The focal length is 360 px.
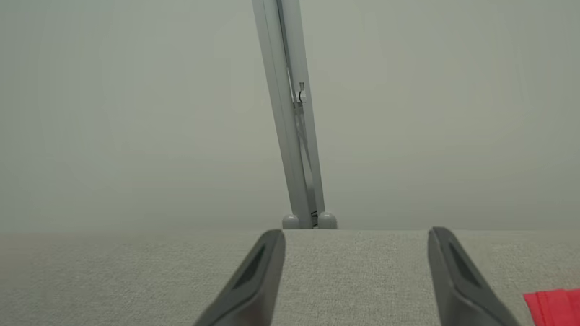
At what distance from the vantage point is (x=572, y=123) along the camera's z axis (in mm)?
528

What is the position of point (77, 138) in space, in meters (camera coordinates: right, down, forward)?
(-0.455, -0.048, 0.859)

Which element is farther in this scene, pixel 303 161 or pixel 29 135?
pixel 29 135

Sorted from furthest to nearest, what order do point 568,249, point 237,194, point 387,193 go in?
point 237,194
point 387,193
point 568,249

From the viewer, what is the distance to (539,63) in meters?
0.52

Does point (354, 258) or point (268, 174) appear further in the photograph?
point (268, 174)

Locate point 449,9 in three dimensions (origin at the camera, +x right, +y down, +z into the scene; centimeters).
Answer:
(24.5, -23.8, 54.5)

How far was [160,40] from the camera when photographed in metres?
0.72

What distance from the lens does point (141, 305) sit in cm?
33.4

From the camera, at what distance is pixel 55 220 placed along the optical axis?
0.98 meters

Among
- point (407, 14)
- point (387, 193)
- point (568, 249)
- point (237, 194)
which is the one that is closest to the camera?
point (568, 249)

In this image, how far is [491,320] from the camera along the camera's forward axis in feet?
0.21

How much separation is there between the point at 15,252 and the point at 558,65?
826 millimetres

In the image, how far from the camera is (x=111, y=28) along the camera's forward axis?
740mm

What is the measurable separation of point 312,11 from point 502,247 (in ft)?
1.57

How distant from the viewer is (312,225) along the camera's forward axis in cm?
77.0

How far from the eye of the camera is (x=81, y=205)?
0.93 m

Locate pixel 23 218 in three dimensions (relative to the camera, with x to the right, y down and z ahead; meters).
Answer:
(-0.683, 0.149, 1.012)

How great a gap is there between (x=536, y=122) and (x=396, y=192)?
0.27 metres

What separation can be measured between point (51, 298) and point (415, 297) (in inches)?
13.87

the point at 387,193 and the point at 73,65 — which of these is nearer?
the point at 387,193

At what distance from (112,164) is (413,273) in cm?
74.3

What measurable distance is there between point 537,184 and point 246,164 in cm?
55.8
